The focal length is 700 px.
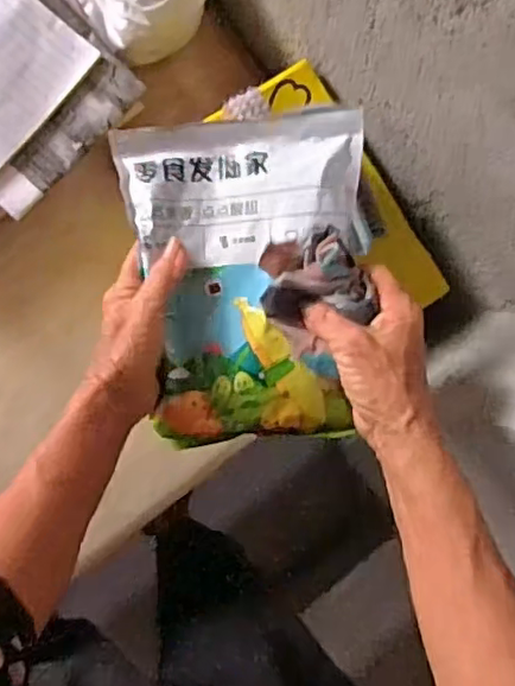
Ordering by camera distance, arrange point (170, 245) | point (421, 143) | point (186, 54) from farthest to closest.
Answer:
point (186, 54) > point (421, 143) > point (170, 245)

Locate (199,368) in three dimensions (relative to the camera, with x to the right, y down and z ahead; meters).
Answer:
(-0.039, 0.015, 0.475)

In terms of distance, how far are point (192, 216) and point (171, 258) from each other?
3.7 centimetres

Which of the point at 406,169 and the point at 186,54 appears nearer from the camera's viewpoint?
the point at 406,169

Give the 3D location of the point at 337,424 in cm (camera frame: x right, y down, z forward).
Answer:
(5.5, 5.3, 48.6)

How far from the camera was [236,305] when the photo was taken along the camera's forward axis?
472mm

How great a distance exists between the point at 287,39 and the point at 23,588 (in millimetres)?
509

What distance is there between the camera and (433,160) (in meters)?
0.553

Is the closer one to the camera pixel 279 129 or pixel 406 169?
pixel 279 129

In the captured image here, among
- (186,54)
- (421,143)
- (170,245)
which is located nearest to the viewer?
(170,245)

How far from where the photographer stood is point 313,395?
18.62 inches

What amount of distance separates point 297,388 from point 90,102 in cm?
34.1

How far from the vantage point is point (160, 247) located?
468 mm

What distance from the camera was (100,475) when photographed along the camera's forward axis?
429 millimetres

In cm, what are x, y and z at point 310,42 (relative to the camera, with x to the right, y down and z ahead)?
(4.7, -27.0, 59.7)

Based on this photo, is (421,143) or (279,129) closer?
(279,129)

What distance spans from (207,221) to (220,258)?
28 mm

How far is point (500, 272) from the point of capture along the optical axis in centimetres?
58.3

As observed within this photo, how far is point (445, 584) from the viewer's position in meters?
0.391

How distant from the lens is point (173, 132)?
1.570ft

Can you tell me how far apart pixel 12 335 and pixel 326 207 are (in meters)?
0.351

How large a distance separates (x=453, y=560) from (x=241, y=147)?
29.1 cm

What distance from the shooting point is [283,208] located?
464 millimetres
